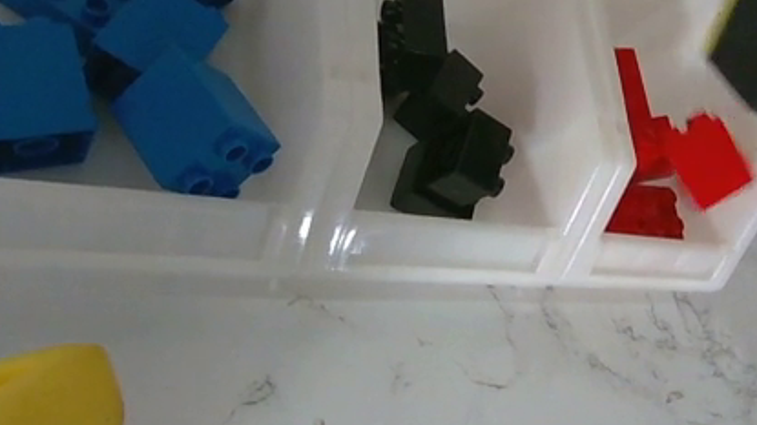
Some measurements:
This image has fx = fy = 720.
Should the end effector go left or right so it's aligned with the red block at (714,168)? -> right
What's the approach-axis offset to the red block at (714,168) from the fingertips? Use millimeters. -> 248
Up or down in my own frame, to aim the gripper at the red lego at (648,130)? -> down
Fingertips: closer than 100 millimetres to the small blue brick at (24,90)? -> No
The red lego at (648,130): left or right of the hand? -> right
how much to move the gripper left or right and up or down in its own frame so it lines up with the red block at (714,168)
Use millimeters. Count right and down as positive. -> [118, 108]
